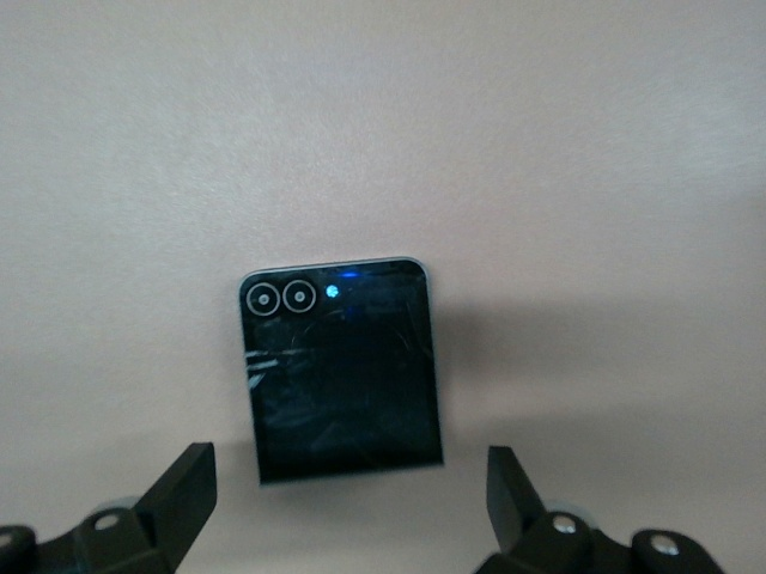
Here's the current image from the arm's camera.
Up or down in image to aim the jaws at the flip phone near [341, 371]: up
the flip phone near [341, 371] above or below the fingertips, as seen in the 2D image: above
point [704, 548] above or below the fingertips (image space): below
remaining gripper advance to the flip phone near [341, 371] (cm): 2
